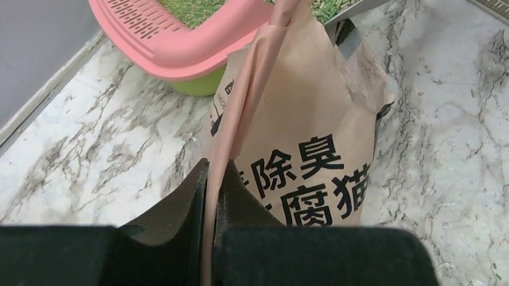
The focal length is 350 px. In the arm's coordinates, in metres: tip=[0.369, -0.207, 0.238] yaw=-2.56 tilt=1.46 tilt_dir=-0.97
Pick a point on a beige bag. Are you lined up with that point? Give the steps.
Beige bag: pixel (297, 125)
Going straight down, the gripper lands at: (273, 266)
Error right in the picture: about 0.037 m
Error up in the picture: about 0.027 m
Picture right, in the arm's axes = (cos(yaw), sin(yaw)) = (cos(-2.56), sin(-2.56)) = (-0.836, -0.549)
Picture up, in the arm's axes = (-sin(yaw), cos(yaw)) = (0.549, -0.836)
Move = error right * picture right + error up * picture up = 0.037 * (-0.836, -0.549) + 0.027 * (0.549, -0.836) = (-0.016, -0.043) m
New position = tip + move = (0.369, -0.207) + (-0.016, -0.043) = (0.353, -0.250) m
Length of the move = sqrt((-0.016)^2 + (-0.043)^2) = 0.046 m
Lined up (within 0.02 m)? 0.046 >= 0.02, so no
